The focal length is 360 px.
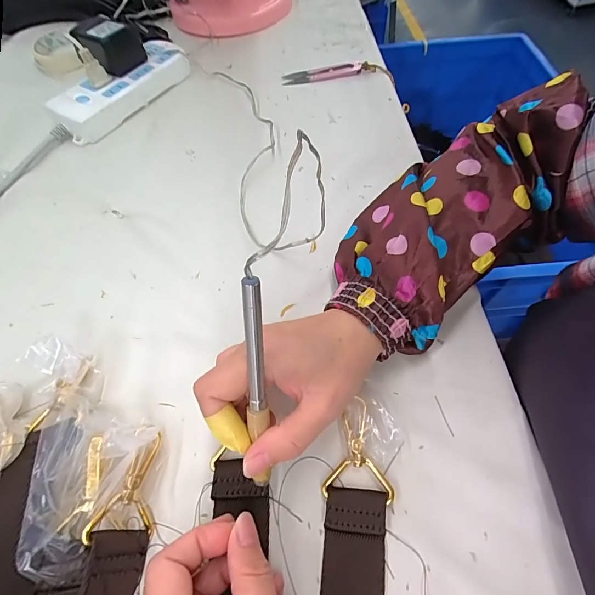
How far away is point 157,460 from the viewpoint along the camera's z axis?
0.245m

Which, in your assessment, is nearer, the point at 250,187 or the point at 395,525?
the point at 395,525

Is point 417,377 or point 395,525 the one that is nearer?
point 395,525

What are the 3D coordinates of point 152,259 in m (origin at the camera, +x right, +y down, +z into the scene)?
(-0.132, -0.036, 0.338)

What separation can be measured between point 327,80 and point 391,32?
1.550 meters

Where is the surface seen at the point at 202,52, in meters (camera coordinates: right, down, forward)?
(-0.136, -0.354, 0.507)

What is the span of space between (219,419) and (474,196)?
0.223 m

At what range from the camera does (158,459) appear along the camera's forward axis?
24.6 cm

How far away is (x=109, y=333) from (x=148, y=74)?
34.4cm

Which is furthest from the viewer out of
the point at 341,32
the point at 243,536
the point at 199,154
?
the point at 341,32

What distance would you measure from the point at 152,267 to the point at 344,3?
1.795 ft

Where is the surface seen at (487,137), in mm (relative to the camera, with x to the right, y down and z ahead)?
(143, -121, 260)

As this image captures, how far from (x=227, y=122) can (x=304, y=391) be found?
0.361m

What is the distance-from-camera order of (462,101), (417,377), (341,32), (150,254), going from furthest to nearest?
(462,101), (341,32), (150,254), (417,377)

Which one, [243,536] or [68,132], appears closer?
[243,536]

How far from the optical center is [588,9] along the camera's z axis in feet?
4.884

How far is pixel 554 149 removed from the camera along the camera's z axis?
0.776ft

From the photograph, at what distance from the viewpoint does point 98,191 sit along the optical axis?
388mm

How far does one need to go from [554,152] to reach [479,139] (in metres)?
0.053

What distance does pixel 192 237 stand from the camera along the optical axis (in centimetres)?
34.7

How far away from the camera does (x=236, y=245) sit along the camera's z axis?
13.24 inches

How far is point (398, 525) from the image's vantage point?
22.2 cm

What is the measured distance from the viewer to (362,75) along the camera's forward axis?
1.474 feet
